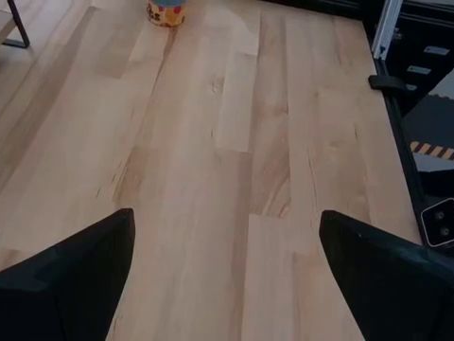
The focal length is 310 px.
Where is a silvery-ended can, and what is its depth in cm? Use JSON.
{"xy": [166, 20], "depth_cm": 47.6}
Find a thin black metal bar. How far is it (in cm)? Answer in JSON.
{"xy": [12, 43], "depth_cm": 41.6}
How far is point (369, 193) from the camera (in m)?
0.366
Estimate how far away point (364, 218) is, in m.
0.347
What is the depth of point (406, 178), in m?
0.385
